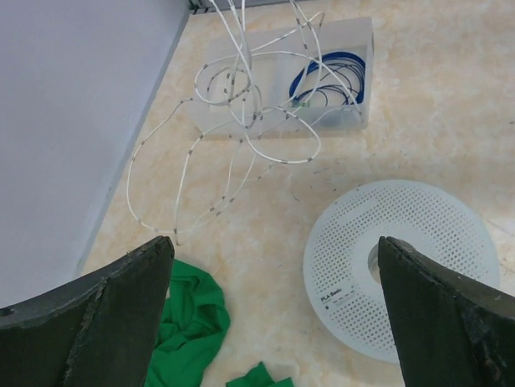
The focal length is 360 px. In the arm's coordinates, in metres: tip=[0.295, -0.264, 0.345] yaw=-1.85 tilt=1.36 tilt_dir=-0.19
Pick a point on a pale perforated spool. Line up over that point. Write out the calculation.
Pale perforated spool: pixel (405, 210)
Going straight down, the gripper lands at: (372, 328)
Gap right in the image ~ 0.050 m
Gap up in the image ~ 0.124 m
Image right, in the arm's axes = (cos(yaw), sin(yaw)) = (cos(-1.85), sin(-1.85)) = (-0.276, -0.961)
Image up, in the arm's axes = (-sin(yaw), cos(yaw)) = (0.961, -0.276)
Move = gap right * image right + gap up * image up = 0.050 * (-0.276, -0.961) + 0.124 * (0.961, -0.276) = (0.105, -0.082) m
New position = tip + move = (0.295, -0.264) + (0.105, -0.082) = (0.400, -0.346) m
Length of the move = sqrt(0.105**2 + (-0.082)**2) = 0.133 m
Lined up before moving (within 0.02 m)? 0.133 >= 0.02, so no
